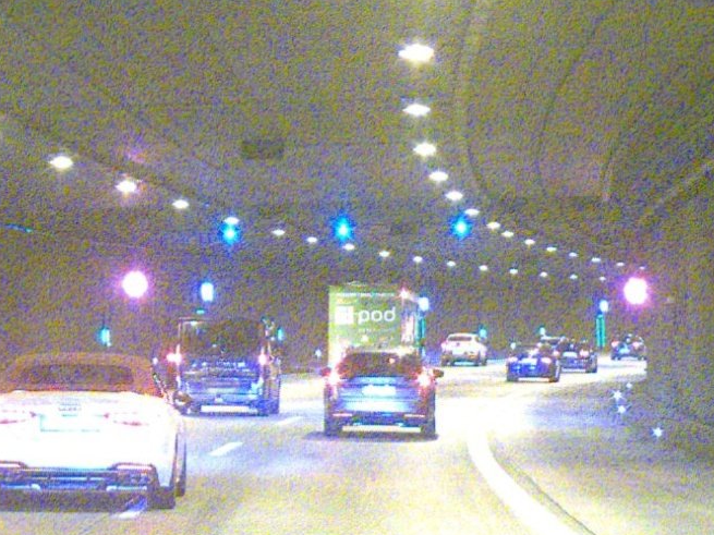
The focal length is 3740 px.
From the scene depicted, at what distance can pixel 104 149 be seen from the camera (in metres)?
67.8

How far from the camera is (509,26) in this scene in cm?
4194

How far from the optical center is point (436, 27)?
43.5 meters

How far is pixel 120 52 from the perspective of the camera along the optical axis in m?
46.7

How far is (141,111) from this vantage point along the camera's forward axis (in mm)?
58157

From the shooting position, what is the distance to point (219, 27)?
42.9 m

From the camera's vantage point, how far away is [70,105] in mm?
56788

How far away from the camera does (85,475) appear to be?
1249 inches

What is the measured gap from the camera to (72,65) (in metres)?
48.6
